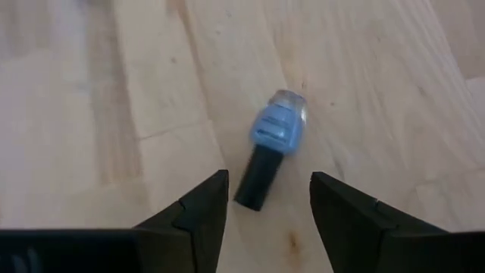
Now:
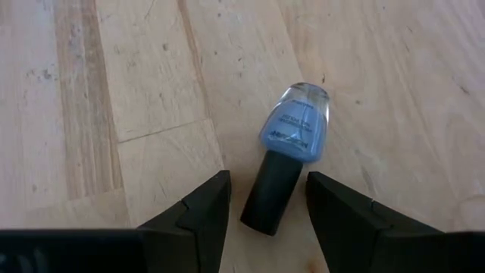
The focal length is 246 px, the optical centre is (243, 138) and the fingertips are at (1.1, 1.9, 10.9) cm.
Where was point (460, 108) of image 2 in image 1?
[418, 107]
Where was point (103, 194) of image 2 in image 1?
[128, 180]
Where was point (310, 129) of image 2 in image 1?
[289, 128]
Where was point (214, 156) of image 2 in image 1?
[214, 150]
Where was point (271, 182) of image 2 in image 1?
[259, 170]
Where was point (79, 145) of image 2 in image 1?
[108, 141]
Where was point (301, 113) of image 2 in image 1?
[282, 115]
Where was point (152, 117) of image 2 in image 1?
[165, 118]
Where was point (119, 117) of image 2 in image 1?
[139, 118]
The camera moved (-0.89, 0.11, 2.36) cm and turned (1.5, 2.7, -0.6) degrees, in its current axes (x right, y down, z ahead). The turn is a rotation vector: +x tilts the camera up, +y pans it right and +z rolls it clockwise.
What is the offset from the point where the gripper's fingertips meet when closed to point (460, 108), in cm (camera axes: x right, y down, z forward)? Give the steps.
Match in image 1: (418, 107)
Lens distortion: small
Without the rotation = (418, 107) rotated by (-1.5, -2.7, 0.6) degrees = (401, 116)
Parallax in x = 401 - 460 = -59 px
Pixels from centre = 401 - 243 = 158 px
Depth = (focal length · move right - pixels from centre · move ahead) / parallax = (246 · (-0.89) - 158 · 2.36) / (-59) = (-218.94 - 372.88) / (-59) = -591.82 / (-59) = 10.0 cm
Right of the camera ≈ 9.0 cm
Down from the camera ≈ -1.2 cm
Offset = (right, down, depth) - fingertips = (9.0, -1.2, 10.0) - (1.1, 1.9, 10.9) = (7.9, -3.1, -0.9) cm
Between the fingers? no
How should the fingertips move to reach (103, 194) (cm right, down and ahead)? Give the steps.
Match in image 1: (128, 180)
Lens distortion: small
Without the rotation = (128, 180) rotated by (-1.5, -2.7, 0.6) degrees = (112, 186)
Parallax in x = 112 - 103 = 9 px, too small to triangulate
Estimated depth ≈ 10.0 cm
Right of the camera = (x - centre x) · depth / focal length = (103 - 243) · 10.0 / 246 = -5.7 cm
Down from the camera = (y - centre y) · depth / focal length = (194 - 138) · 10.0 / 246 = 2.3 cm
Offset = (right, down, depth) - fingertips = (-5.7, 2.3, 10.0) - (1.1, 1.9, 10.9) = (-6.8, 0.4, -0.9) cm
Between the fingers? no
